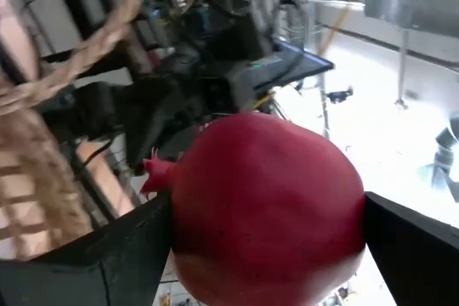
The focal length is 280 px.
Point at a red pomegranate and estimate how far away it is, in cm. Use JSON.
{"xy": [262, 182], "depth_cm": 8.6}
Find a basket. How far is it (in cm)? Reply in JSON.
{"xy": [31, 218], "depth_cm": 20.5}
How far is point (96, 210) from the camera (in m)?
0.551
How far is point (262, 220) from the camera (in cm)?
8.4
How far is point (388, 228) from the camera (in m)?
0.085
